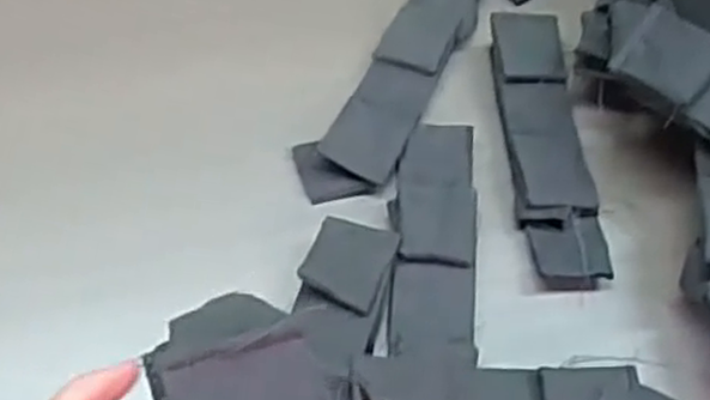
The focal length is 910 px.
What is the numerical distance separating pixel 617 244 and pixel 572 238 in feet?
0.12

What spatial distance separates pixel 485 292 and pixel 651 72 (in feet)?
0.51

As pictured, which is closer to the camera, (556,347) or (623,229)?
(556,347)

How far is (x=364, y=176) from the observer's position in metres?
0.55

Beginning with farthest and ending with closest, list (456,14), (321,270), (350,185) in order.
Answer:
(456,14) → (350,185) → (321,270)

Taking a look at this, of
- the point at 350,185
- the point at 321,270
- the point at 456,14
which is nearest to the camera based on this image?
the point at 321,270

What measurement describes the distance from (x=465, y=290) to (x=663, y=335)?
0.11 metres

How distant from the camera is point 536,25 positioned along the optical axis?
61.0 cm

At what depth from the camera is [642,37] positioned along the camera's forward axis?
0.53m

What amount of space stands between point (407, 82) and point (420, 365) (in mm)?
207

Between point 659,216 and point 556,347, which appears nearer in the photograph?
point 556,347

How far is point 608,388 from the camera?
1.528 feet

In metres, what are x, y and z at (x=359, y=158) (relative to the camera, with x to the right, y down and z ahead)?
(0.003, -0.025, 0.554)

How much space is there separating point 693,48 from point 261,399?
0.34 metres

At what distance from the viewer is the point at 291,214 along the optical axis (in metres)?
0.54

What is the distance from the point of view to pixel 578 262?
519 millimetres

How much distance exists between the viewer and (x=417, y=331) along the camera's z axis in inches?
19.20

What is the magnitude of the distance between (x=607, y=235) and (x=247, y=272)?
0.21 m

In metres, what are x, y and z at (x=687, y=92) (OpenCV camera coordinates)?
(0.184, -0.059, 0.506)

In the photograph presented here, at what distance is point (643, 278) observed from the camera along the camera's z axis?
1.749ft

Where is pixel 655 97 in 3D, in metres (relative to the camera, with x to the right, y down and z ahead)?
(0.169, -0.058, 0.514)

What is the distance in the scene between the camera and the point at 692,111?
1.703 ft
